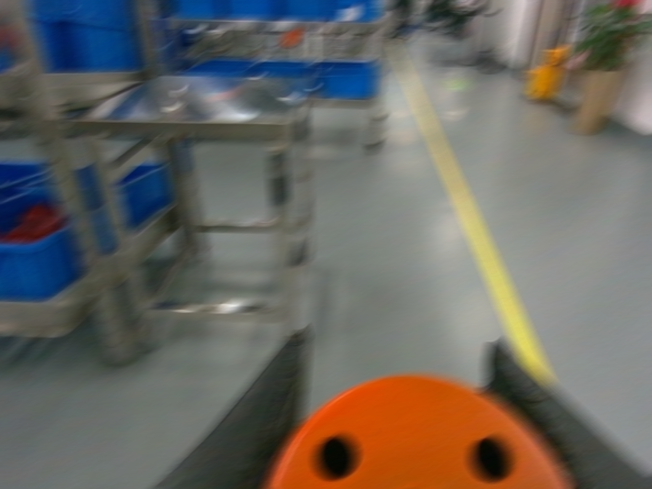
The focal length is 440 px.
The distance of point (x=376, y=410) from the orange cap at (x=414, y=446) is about 0.007m.
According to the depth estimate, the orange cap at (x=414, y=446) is 0.063m from the camera.
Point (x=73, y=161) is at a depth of 1.117m.
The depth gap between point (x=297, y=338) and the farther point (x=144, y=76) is 1.473m.
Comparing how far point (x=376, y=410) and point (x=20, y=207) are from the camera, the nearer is point (x=376, y=410).
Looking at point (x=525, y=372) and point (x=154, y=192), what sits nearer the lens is point (x=525, y=372).
